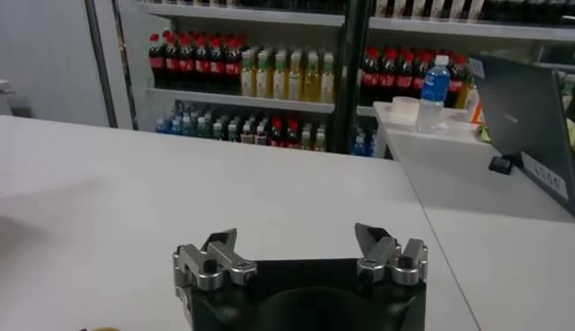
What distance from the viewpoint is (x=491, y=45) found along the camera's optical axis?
1.394 m

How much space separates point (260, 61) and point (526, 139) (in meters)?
1.028

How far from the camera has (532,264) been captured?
379 millimetres

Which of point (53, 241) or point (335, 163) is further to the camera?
point (335, 163)

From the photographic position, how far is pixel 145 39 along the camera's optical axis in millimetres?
1841

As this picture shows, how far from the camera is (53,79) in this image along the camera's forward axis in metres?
2.040

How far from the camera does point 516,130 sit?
0.592 m

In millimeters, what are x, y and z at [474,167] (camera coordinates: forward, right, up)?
(648, 403, 2)

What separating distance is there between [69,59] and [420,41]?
7.123ft

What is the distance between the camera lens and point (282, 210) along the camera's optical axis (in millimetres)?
452

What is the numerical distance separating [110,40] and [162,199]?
1918 mm

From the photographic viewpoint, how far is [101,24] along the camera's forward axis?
1.848 metres

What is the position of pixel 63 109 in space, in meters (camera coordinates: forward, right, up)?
(2.128, -1.641, 0.429)

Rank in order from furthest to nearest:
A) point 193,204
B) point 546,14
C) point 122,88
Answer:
point 122,88, point 546,14, point 193,204

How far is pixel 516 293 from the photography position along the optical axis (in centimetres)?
33.4

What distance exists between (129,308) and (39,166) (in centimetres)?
40.2

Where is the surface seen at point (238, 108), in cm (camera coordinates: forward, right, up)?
(158.6, -27.8, 32.1)

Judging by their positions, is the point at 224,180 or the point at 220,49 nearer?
the point at 224,180

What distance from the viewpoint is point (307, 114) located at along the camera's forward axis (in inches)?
60.23

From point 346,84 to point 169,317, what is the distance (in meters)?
1.074

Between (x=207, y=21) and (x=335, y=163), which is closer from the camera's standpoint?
(x=335, y=163)

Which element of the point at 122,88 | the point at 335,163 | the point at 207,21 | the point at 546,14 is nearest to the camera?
the point at 335,163

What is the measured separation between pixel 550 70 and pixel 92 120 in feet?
8.191
